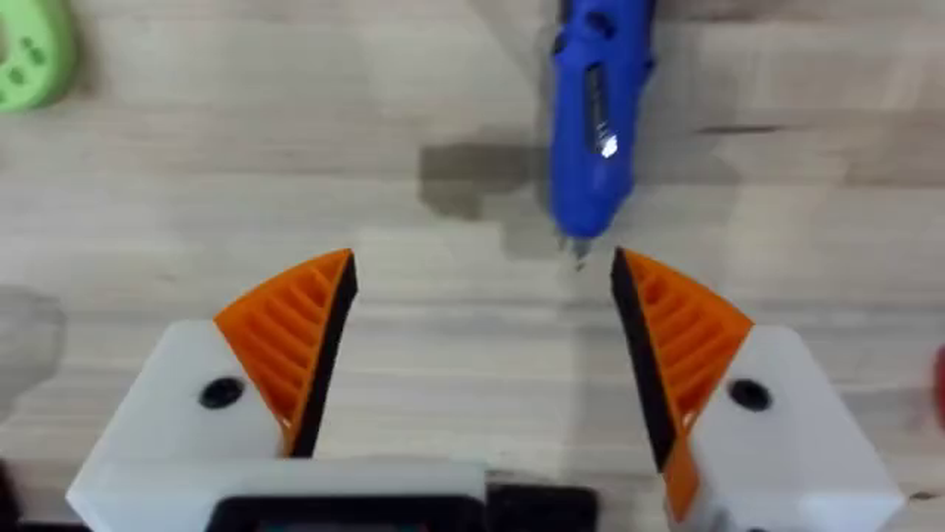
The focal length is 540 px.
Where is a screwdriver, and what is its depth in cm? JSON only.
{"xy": [600, 102], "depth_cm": 29.0}
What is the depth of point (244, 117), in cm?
34.6
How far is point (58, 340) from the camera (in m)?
0.405
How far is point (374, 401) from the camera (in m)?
0.404
